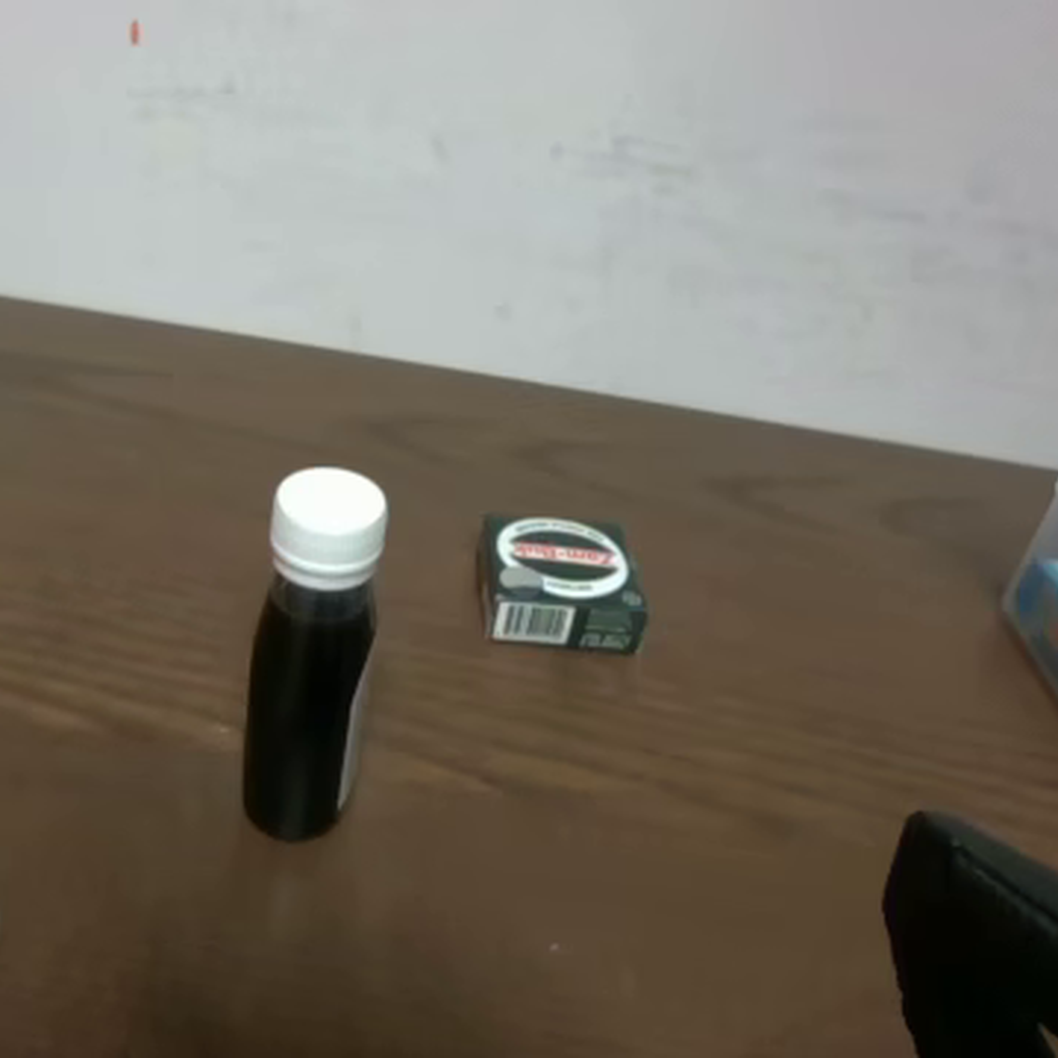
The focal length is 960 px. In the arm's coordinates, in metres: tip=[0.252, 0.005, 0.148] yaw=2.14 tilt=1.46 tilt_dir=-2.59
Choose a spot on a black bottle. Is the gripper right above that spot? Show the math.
Black bottle: at (315, 697)
Where the gripper would land: below the picture
Gap right in the picture ≈ -0.011 m
Gap up in the picture ≈ 0.135 m
Picture right, in the arm's axes = (cos(yaw), sin(yaw)) = (cos(2.14), sin(2.14)) = (-0.539, 0.842)
Picture up, in the arm's axes = (-sin(yaw), cos(yaw)) = (-0.842, -0.539)
Move = gap right × picture right + gap up × picture up = -0.011 × (-0.539, 0.842) + 0.135 × (-0.842, -0.539) = (-0.108, -0.082) m
New position = tip + move = (0.252, 0.005) + (-0.108, -0.082) = (0.144, -0.077) m
Distance to move = √((-0.108)² + (-0.082)²) = 0.136 m
Lined up (within 0.02 m)? 0.136 ≥ 0.02, so no
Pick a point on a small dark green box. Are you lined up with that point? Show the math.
Small dark green box: at (562, 577)
Where the gripper would land: below the picture
Gap right in the picture ≈ 0.082 m
Gap up in the picture ≈ 0.254 m
Picture right, in the arm's axes = (cos(yaw), sin(yaw)) = (cos(2.14), sin(2.14)) = (-0.539, 0.842)
Picture up, in the arm's axes = (-sin(yaw), cos(yaw)) = (-0.842, -0.539)
Move = gap right × picture right + gap up × picture up = 0.082 × (-0.539, 0.842) + 0.254 × (-0.842, -0.539) = (-0.258, -0.068) m
New position = tip + move = (0.252, 0.005) + (-0.258, -0.068) = (-0.006, -0.063) m
Distance to move = √((-0.258)² + (-0.068)²) = 0.267 m
Lined up (within 0.02 m)? 0.267 ≥ 0.02, so no
